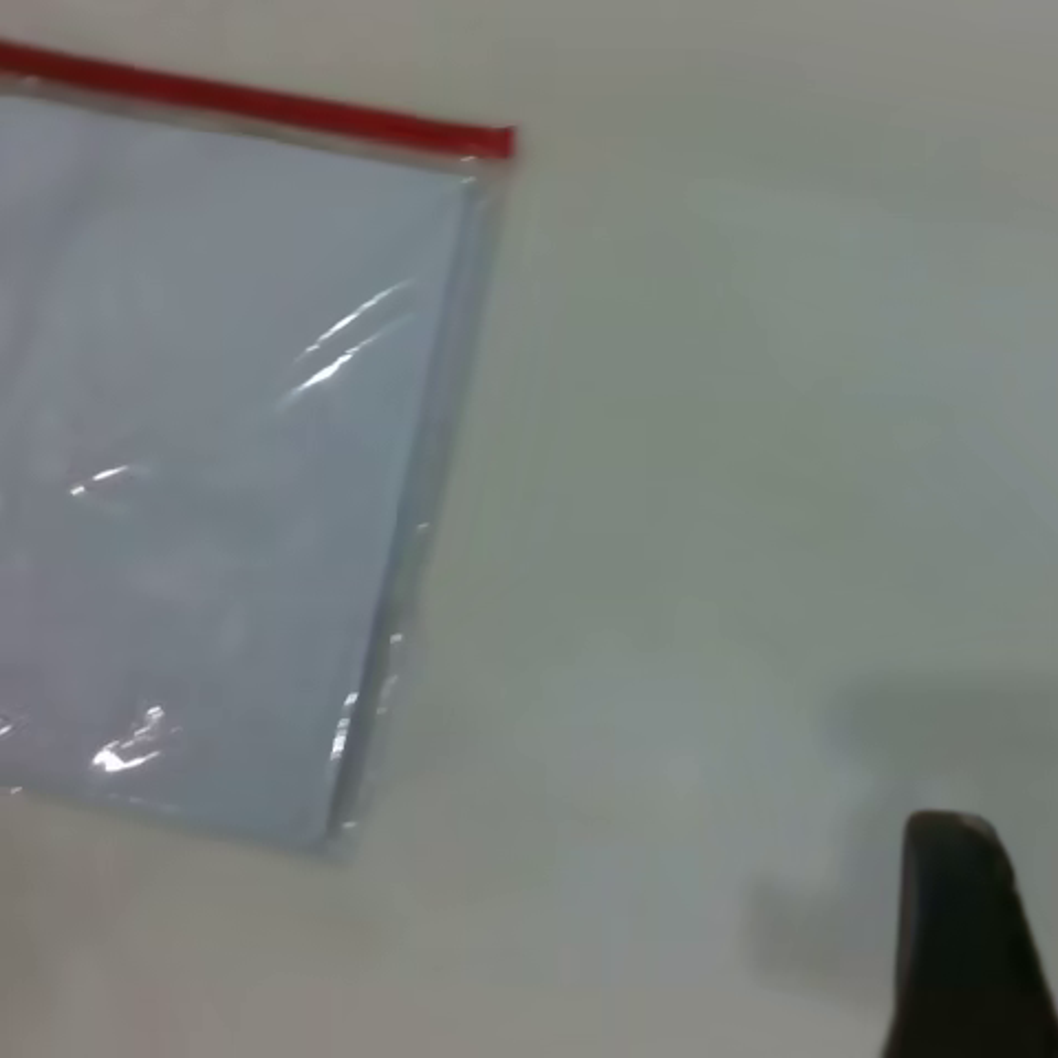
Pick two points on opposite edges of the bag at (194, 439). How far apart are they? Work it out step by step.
Real span ~ 24.1 cm
Opposite edges: (129, 811), (256, 88)
Span in pixels = sqrt((256 - 129)**2 + (811 - 88)**2) = 734 px
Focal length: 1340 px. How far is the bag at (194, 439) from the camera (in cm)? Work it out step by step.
Depth = focal length * real span / span in pixels = 1340 * 24.1 / 734 = 44.0 cm
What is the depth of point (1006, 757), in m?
0.411
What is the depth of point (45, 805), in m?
0.421
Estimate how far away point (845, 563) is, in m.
0.423
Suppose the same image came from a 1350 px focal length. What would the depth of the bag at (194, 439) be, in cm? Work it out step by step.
Depth = focal length * real span / span in pixels = 1350 * 24.1 / 734 = 44.3 cm
